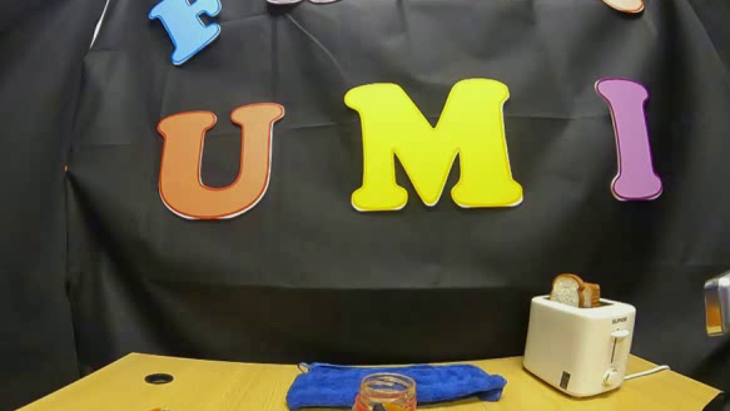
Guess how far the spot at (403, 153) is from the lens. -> roughly 764 mm
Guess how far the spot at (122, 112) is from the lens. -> roughly 829 mm
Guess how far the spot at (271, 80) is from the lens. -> roughly 832 mm
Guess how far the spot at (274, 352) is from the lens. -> roughly 706 mm
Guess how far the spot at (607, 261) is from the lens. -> roughly 739 mm
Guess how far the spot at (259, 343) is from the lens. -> roughly 708 mm
